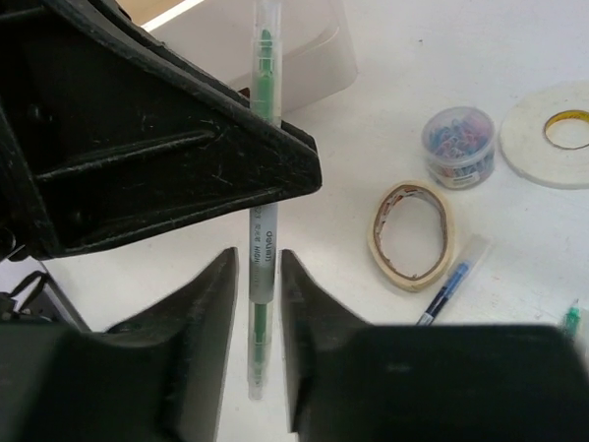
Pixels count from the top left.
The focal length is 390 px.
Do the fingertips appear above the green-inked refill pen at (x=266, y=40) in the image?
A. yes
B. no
B
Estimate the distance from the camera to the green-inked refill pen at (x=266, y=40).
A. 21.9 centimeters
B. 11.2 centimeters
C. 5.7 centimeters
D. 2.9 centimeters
B
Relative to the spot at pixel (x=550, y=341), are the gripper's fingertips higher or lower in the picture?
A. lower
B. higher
B
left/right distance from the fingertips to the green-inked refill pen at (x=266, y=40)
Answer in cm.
0.4 centimeters to the right
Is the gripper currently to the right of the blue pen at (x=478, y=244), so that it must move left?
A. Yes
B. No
B
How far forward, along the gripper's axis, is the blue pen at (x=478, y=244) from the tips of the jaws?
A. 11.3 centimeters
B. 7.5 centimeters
A
